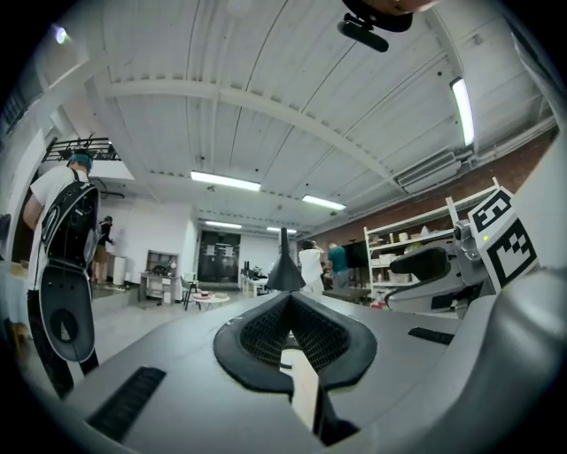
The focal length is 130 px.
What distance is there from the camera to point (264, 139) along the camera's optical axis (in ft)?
5.912

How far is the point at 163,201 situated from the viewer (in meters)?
3.085

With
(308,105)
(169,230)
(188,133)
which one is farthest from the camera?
(169,230)

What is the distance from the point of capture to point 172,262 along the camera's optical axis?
2.789m

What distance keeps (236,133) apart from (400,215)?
4037 millimetres

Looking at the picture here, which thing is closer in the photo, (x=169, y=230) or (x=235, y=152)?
(x=235, y=152)

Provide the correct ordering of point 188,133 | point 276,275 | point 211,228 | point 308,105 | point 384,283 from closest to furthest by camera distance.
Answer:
point 276,275 → point 308,105 → point 188,133 → point 384,283 → point 211,228

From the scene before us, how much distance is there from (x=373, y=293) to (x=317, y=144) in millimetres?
3238

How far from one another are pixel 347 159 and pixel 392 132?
885 mm

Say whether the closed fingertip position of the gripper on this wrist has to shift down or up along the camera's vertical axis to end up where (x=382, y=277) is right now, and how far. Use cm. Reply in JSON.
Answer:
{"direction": "down", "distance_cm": 116.5}

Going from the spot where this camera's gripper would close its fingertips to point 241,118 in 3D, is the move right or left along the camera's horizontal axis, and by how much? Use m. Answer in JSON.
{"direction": "left", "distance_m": 0.606}

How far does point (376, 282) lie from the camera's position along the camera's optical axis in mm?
2672

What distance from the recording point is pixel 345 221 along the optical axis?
4504mm

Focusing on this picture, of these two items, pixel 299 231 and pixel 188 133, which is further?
pixel 299 231

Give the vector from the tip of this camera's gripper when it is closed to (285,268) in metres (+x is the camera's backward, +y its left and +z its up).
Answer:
(-0.352, 0.012, -0.099)

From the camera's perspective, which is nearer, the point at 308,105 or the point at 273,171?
the point at 308,105

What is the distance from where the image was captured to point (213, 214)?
171.77 inches

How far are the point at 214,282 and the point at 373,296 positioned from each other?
17.155 feet

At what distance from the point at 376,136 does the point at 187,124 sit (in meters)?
2.790

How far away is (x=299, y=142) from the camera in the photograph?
6.108 ft

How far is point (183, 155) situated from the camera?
188.4 centimetres

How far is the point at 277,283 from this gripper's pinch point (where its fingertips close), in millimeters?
343

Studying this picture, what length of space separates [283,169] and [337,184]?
1.322 m

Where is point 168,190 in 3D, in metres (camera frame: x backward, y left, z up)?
(-2.778, 3.093, 0.926)

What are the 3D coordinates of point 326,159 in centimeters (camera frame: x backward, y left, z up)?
(-218.6, -70.3, 117.9)

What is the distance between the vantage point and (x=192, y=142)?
5.463 feet

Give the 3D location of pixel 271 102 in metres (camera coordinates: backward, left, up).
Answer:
(-1.216, 0.177, 1.420)
